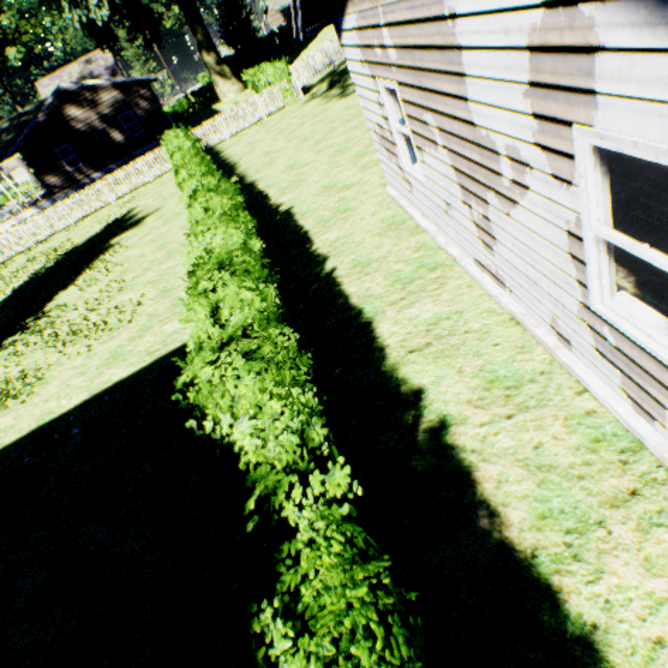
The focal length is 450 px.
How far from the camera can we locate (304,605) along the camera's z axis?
2.38m

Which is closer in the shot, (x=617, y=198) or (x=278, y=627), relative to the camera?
(x=278, y=627)

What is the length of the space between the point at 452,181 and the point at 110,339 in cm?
841

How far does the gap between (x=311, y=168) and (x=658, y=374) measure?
12819mm

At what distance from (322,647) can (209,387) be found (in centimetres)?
243

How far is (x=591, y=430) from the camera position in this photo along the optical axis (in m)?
4.31

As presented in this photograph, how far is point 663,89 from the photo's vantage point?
7.50 feet

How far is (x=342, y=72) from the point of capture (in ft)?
83.7

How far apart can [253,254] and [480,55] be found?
12.3 ft

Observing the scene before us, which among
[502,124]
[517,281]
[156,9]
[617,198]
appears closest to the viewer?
[502,124]

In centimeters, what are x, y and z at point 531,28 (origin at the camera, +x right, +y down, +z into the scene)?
(130, -202, 302)

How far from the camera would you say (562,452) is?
4253 mm

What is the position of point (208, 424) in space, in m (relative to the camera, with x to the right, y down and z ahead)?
(-0.98, 0.70, 3.48)

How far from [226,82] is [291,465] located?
146 ft

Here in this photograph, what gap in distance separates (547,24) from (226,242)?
17.2ft

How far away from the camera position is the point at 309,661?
2278mm

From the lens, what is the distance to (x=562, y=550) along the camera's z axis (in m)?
3.66

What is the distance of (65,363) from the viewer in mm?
10380

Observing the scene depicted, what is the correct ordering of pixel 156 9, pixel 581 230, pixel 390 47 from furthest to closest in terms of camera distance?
1. pixel 156 9
2. pixel 390 47
3. pixel 581 230

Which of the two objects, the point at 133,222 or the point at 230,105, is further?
the point at 230,105

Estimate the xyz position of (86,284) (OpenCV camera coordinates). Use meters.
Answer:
(-8.33, -1.67, 14.78)

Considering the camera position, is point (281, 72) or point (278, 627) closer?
point (278, 627)

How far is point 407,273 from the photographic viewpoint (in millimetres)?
7565
